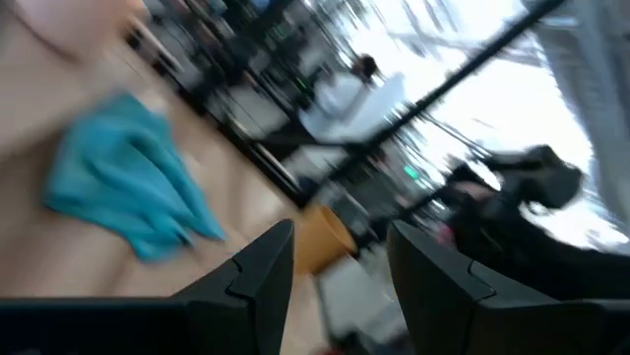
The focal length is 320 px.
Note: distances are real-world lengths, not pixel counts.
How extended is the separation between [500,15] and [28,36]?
11.388 ft

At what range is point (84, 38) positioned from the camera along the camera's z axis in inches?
12.92

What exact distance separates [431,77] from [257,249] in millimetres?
4063

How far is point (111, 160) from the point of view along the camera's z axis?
1.027 feet

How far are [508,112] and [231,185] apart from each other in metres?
3.700

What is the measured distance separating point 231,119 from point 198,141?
0.157 m

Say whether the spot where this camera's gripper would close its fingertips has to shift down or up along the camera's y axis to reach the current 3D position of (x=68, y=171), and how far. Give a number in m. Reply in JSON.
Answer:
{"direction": "up", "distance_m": 0.027}

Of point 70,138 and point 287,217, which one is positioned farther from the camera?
point 287,217

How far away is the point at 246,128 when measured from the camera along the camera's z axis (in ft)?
2.504

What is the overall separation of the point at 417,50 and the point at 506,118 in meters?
1.263

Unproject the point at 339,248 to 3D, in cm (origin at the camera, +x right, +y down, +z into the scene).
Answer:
(3.2, 9.7, 45.8)

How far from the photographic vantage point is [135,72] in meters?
0.461

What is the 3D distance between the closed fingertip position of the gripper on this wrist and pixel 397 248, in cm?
2.0

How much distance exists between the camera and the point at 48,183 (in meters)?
0.276

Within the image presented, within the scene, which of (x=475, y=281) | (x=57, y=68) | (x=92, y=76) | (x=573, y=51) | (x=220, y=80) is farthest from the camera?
(x=573, y=51)

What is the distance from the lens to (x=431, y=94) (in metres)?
0.745

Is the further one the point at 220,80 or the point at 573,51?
the point at 573,51

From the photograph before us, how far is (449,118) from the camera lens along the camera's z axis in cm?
363.5

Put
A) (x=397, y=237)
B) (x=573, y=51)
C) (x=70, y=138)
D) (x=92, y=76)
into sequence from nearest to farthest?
(x=397, y=237)
(x=70, y=138)
(x=92, y=76)
(x=573, y=51)

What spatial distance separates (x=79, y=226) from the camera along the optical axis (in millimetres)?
273

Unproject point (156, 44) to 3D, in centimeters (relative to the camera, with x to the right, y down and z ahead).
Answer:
(-35.4, -29.7, 69.5)

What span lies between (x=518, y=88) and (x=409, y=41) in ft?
4.389

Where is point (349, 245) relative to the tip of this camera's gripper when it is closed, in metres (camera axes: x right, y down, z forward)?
(0.039, 0.078, 0.370)

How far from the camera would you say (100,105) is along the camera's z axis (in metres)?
0.366

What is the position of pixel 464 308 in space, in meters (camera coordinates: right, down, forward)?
(0.029, 0.025, 0.062)

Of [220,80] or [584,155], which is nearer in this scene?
[220,80]

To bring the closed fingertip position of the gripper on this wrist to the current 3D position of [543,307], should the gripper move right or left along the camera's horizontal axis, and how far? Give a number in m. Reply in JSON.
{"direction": "right", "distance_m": 0.022}
